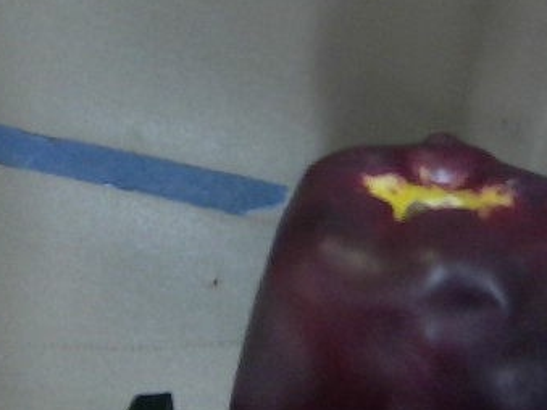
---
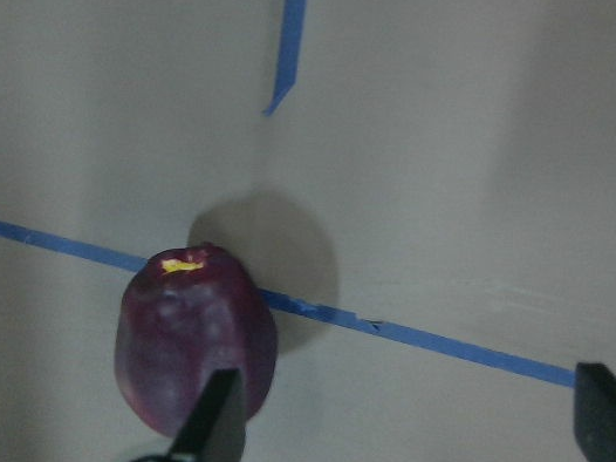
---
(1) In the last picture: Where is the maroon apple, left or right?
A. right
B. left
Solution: B.
